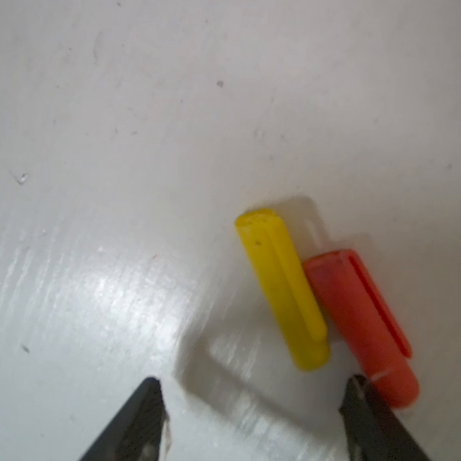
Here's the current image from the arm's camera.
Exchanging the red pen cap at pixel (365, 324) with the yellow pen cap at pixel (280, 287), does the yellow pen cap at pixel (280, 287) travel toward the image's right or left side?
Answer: Right
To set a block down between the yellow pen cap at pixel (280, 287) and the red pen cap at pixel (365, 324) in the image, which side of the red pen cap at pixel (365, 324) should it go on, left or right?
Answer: Left
